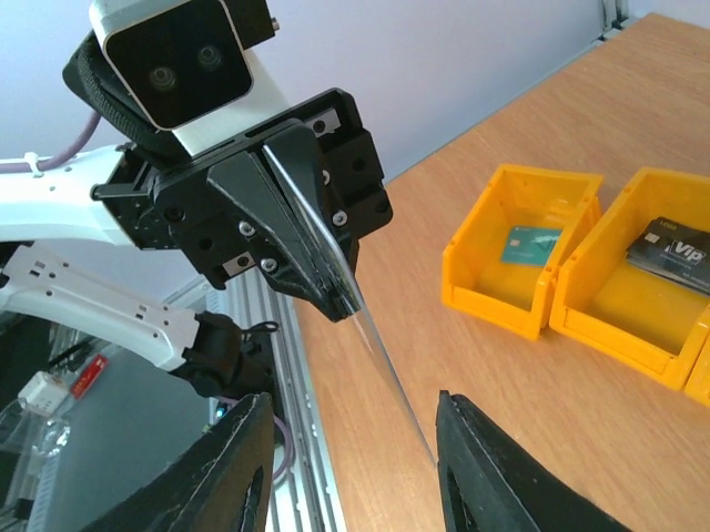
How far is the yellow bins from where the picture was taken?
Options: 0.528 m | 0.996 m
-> 0.528 m
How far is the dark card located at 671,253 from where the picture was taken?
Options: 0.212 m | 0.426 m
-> 0.426 m
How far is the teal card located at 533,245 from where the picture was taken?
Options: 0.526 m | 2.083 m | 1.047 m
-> 0.526 m
